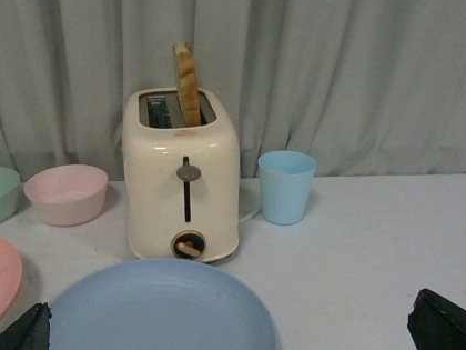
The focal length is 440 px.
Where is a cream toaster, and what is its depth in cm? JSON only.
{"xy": [182, 170], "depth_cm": 44.7}
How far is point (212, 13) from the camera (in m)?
0.557
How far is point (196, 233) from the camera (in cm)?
48.9
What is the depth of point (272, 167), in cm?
61.8
